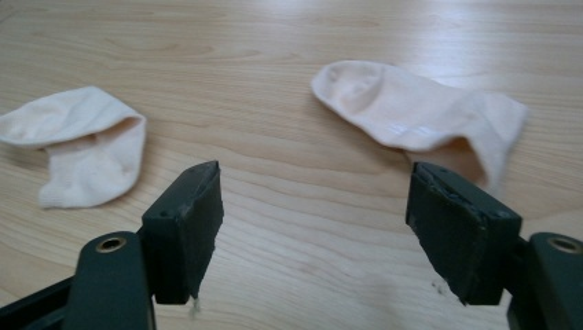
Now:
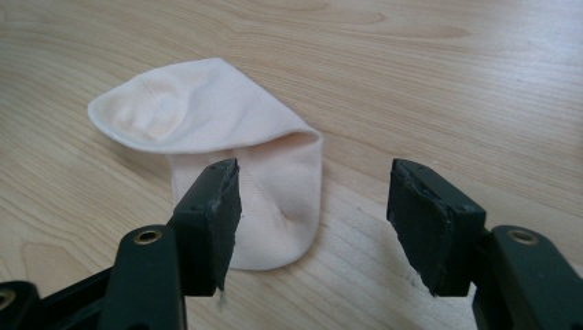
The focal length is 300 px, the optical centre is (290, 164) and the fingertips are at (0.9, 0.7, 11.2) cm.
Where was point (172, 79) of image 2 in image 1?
[55, 103]
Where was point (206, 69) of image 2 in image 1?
[81, 93]
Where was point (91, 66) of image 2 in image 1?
out of view
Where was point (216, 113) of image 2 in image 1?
[82, 116]
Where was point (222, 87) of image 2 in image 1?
[89, 102]
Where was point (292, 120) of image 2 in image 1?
[127, 111]
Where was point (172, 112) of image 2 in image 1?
[54, 123]
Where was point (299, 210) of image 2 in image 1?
[130, 164]
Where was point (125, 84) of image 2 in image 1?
[17, 110]
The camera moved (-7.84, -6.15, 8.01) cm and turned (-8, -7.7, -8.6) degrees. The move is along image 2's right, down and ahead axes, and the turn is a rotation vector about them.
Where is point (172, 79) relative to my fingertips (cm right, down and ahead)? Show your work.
Same point in image 1: (55, 103)
Lens distortion: small
Without the rotation = (55, 103) rotated by (8, 7.7, 8.6) degrees = (119, 35)
Parallax in x = 119 - 172 = -53 px
Pixels from centre = 119 - 290 = -171 px
Depth = (focal length * move right - pixels from centre * move ahead) / parallax = (300 * (-7.84) - (-171) * 8.01) / (-53) = (-2352 - (-1369.71)) / (-53) = -982.29 / (-53) = 18.5 cm
Right of the camera = (x - centre x) * depth / focal length = (172 - 290) * 18.5 / 300 = -7.3 cm
Down from the camera = (y - centre y) * depth / focal length = (79 - 164) * 18.5 / 300 = -5.2 cm
From the fingertips = (right, down, depth) - fingertips = (-7.3, -5.2, 18.5) - (0.9, 0.7, 11.2) = (-8.2, -5.9, 7.3) cm
If I closed now, would that point be between the fingertips? no
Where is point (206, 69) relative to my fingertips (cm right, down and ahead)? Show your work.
Same point in image 1: (81, 93)
Lens distortion: small
Without the rotation = (81, 93) rotated by (8, 7.7, 8.6) degrees = (143, 27)
Parallax in x = 143 - 206 = -63 px
Pixels from centre = 143 - 290 = -147 px
Depth = (focal length * move right - pixels from centre * move ahead) / parallax = (300 * (-7.84) - (-147) * 8.01) / (-63) = (-2352 - (-1177.47)) / (-63) = -1174.53 / (-63) = 18.6 cm
Right of the camera = (x - centre x) * depth / focal length = (206 - 290) * 18.6 / 300 = -5.2 cm
Down from the camera = (y - centre y) * depth / focal length = (69 - 164) * 18.6 / 300 = -5.9 cm
From the fingertips = (right, down, depth) - fingertips = (-5.2, -5.9, 18.6) - (0.9, 0.7, 11.2) = (-6.1, -6.6, 7.4) cm
If I closed now, would that point be between the fingertips? no
